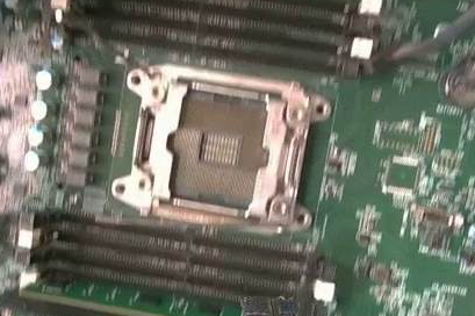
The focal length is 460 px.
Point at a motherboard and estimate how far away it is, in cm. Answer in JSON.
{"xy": [179, 136], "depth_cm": 23.0}
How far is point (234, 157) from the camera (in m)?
0.230
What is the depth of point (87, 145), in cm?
22.9
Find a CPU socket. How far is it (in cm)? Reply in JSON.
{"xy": [221, 138], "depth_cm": 22.9}
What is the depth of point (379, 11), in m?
0.206
